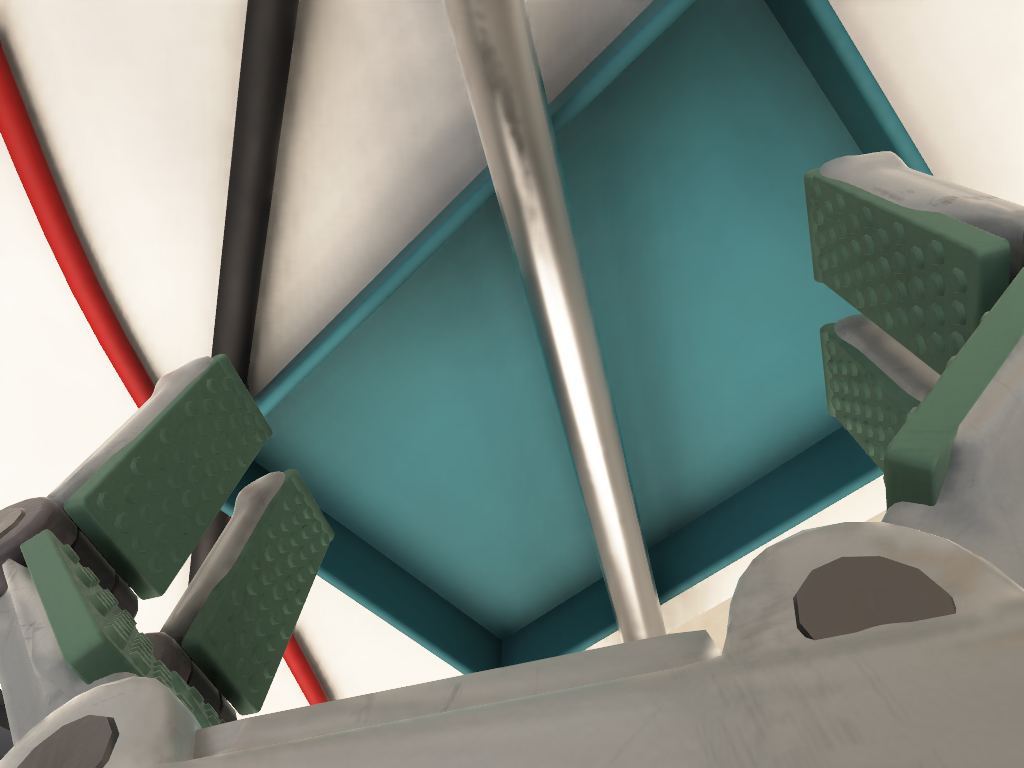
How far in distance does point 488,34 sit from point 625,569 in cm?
15.1

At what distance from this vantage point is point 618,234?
0.615 ft

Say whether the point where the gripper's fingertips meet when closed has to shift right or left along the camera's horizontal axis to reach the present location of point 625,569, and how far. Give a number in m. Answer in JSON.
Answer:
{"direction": "right", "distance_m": 0.031}

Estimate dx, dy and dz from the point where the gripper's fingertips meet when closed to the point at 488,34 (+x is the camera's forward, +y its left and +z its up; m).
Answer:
(-0.006, 0.008, 0.068)

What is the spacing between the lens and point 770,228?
0.186 metres

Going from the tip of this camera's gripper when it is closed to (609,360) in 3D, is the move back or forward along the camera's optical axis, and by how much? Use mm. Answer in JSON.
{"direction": "forward", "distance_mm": 79}

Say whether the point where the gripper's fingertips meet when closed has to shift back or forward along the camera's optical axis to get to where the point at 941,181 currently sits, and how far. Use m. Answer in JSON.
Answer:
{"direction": "back", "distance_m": 0.042}

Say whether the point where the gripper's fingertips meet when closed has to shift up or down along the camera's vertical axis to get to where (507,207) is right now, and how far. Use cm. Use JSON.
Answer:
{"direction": "up", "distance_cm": 3.9}

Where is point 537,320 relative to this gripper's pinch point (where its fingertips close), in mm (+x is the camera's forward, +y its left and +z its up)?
(28, -2, 15)

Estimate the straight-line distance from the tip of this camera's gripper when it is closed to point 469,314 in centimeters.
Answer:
7.7

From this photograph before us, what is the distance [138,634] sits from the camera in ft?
0.277

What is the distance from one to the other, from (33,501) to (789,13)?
180 mm

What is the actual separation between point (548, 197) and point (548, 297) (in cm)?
2.3

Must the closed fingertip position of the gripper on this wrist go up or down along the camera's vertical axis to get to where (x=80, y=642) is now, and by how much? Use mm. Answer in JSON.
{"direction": "down", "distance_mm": 25}

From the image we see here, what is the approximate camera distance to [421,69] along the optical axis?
17.0 cm

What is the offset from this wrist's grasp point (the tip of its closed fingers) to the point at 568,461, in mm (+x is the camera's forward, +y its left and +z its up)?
(99, -16, -28)

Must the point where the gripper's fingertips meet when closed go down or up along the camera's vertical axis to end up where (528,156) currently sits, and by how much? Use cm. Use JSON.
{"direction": "up", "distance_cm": 4.8}

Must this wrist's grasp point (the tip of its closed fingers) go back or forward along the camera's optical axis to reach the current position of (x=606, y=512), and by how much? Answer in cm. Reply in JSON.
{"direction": "forward", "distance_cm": 5.6}

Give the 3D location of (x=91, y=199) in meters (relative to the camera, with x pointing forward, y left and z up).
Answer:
(0.188, 0.125, 0.055)

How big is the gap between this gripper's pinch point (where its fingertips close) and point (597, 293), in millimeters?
76
